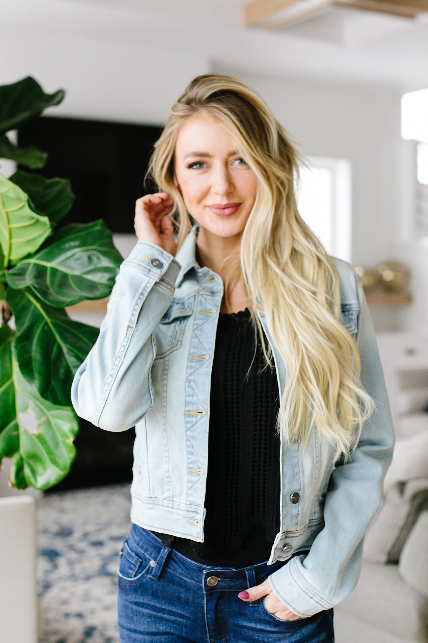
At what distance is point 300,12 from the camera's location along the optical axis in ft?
16.0

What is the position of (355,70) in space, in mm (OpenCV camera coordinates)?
(1087, -1932, 6383)

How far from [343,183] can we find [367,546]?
16.7ft

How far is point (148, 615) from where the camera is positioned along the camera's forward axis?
1.26 meters

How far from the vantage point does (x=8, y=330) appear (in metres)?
1.58

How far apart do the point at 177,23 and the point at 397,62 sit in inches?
78.3

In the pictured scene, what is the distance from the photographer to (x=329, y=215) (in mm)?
7165

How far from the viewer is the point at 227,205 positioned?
1286 millimetres

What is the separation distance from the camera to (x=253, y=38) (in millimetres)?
5469

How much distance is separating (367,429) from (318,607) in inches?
10.6

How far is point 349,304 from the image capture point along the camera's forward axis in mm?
1301

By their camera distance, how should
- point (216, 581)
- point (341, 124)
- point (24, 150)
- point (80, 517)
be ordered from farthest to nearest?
point (341, 124), point (80, 517), point (24, 150), point (216, 581)

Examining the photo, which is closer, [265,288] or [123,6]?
[265,288]

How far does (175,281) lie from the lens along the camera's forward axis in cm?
128

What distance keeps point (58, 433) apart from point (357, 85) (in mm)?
5914

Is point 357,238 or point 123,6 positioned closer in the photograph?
point 123,6

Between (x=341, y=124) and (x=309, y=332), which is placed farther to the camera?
(x=341, y=124)

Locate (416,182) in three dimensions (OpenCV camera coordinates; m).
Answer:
(1.70, -1.17, 7.01)

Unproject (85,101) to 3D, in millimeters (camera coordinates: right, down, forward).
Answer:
(-829, -1416, 5342)

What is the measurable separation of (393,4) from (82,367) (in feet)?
13.7

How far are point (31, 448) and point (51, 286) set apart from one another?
1.12 feet

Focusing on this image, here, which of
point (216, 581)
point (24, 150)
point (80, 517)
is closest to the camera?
point (216, 581)

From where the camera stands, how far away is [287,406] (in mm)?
1204
